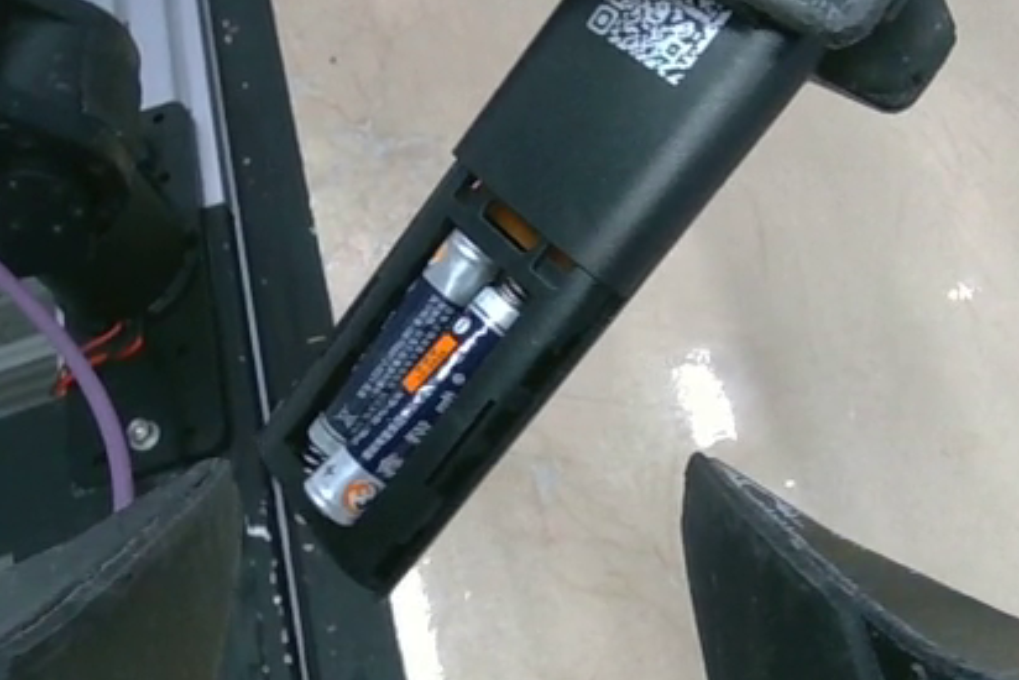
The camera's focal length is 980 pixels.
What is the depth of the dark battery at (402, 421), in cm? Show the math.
Actual size: about 4.5 cm
Opposite edges: (322, 509), (520, 294)
Size in the image = sqrt((520 - 322)^2 + (509 - 294)^2) = 292 px
Distance = focal length * actual size / size in the image = 980 * 4.5 / 292 = 15.1 cm
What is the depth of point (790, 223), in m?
0.405
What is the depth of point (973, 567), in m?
0.332
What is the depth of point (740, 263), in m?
0.402
